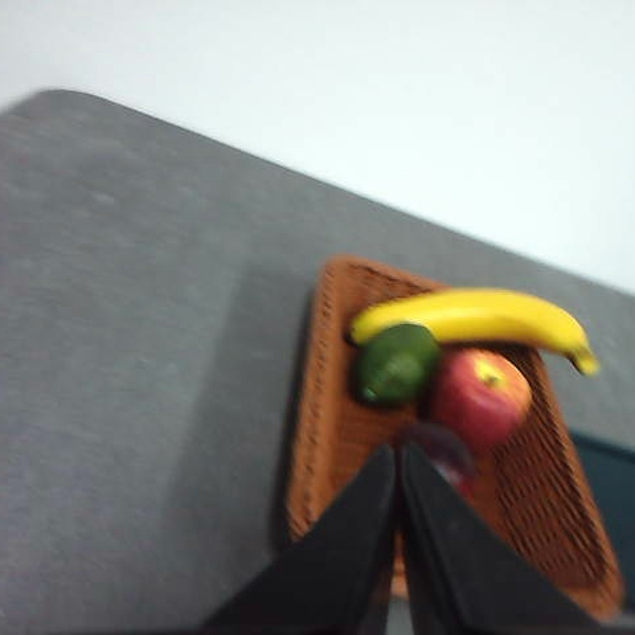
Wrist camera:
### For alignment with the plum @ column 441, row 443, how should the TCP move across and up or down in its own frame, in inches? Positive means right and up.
+1.0, -5.0

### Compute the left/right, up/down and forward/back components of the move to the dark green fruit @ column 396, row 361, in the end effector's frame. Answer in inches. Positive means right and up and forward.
-0.1, -4.2, +11.1

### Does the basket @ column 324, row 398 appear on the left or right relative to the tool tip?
left

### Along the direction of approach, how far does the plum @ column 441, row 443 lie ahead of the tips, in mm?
207

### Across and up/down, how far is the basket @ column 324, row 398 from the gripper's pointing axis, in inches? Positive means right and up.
-1.8, -4.0

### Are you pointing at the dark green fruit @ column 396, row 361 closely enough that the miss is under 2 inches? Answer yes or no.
no

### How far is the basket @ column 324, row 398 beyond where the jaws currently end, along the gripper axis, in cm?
21.9

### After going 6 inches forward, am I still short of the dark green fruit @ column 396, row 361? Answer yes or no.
yes

